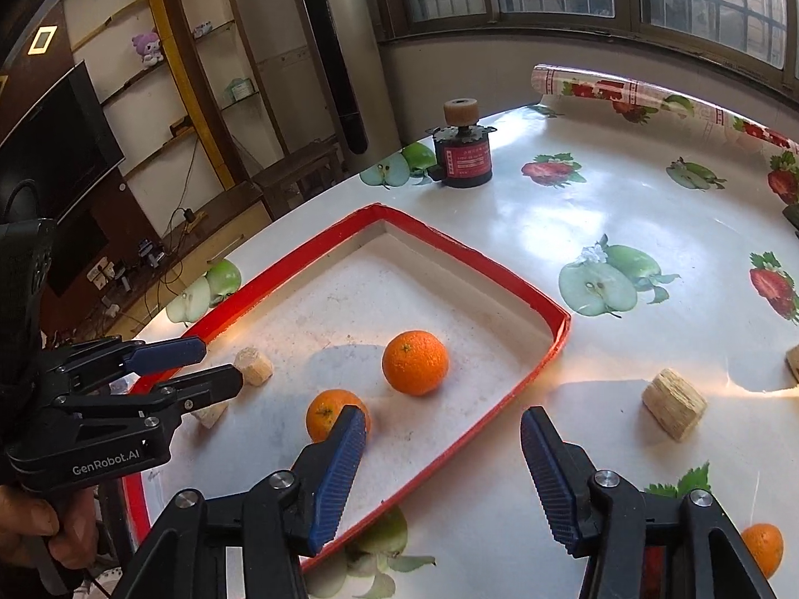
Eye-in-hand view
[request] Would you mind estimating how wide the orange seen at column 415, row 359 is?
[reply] around 3.5 cm
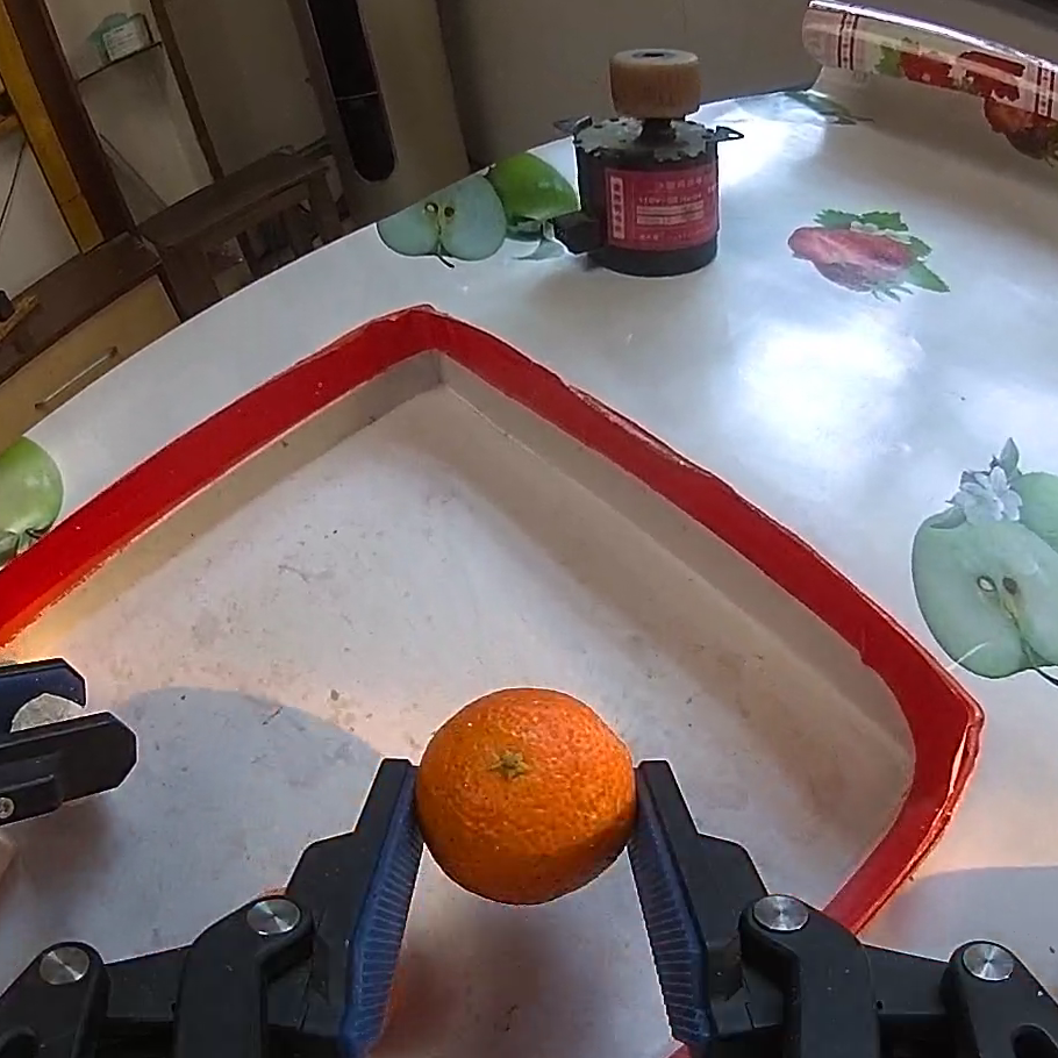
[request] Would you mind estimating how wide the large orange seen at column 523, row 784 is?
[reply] around 3.5 cm
